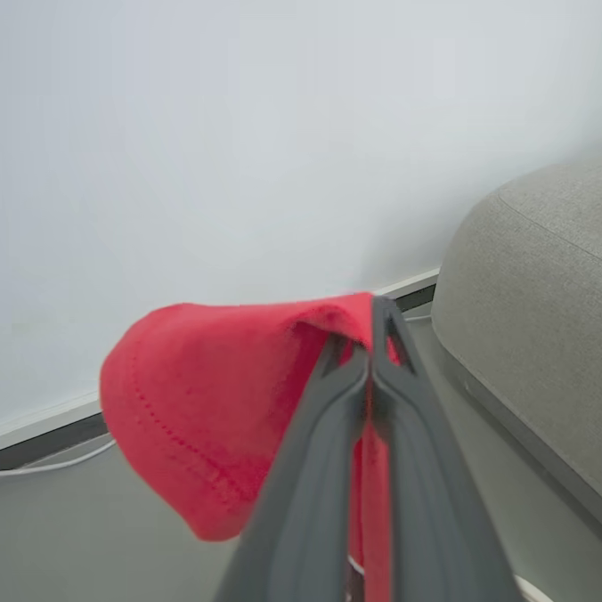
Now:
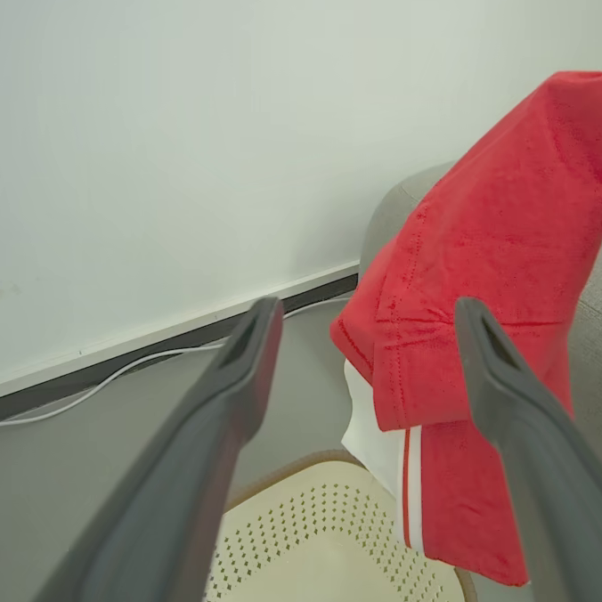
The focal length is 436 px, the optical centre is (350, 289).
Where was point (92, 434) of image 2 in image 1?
[131, 484]
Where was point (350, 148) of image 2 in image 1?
[429, 147]
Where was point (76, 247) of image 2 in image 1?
[114, 268]
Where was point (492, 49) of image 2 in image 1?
[595, 30]
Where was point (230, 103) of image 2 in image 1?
[300, 94]
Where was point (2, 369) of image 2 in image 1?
[29, 408]
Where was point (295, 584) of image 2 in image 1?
out of view
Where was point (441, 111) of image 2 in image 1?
[531, 103]
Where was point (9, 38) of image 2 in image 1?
[33, 9]
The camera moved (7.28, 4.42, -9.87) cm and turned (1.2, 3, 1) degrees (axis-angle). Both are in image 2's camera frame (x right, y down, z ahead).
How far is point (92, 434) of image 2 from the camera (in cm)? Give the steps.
Match in image 1: (131, 484)
Lens distortion: small
Without the rotation = (131, 484) rotated by (-1.2, -3, -1) degrees = (103, 505)
Parallax in y = 505 - 434 = 71 px
Pixels from centre = 505 - 289 = 216 px
Depth = (focal length * move down - pixels from centre * move ahead) / parallax = (436 * 4.42 - 216 * (-9.87)) / 71 = (1927.12 - (-2131.92)) / 71 = 4059.04 / 71 = 57.2 cm
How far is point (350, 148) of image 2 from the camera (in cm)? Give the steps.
Match in image 1: (429, 147)
Lens distortion: small
Without the rotation = (429, 147) rotated by (-1.2, -3, -1) degrees = (403, 157)
Parallax in x = 403 - 350 = 53 px
Pixels from centre = 403 - 350 = 53 px
Depth = (focal length * move right - pixels from centre * move ahead) / parallax = (436 * 7.28 - 53 * (-9.87)) / 53 = (3174.08 - (-523.11)) / 53 = 3697.19 / 53 = 69.8 cm
